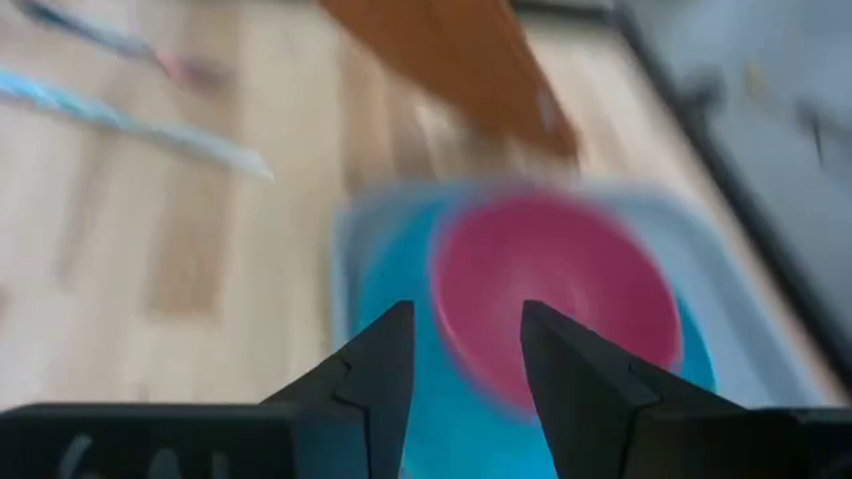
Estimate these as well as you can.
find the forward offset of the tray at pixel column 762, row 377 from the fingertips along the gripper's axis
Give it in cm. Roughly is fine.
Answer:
19
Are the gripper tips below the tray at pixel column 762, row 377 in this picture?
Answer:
no
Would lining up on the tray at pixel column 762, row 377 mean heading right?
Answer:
yes
